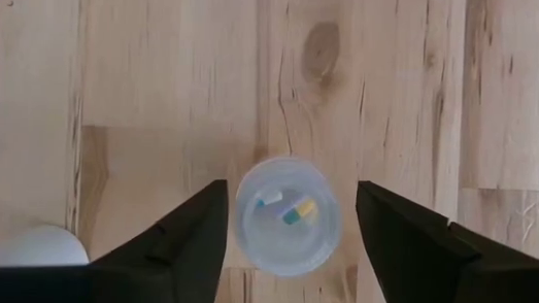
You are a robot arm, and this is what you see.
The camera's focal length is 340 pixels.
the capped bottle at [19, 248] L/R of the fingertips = left
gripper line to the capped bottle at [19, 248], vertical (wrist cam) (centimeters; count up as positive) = -3.2
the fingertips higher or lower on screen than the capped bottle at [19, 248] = higher
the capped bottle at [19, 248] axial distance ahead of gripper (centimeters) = 1.0
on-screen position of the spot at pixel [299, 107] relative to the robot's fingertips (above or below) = above
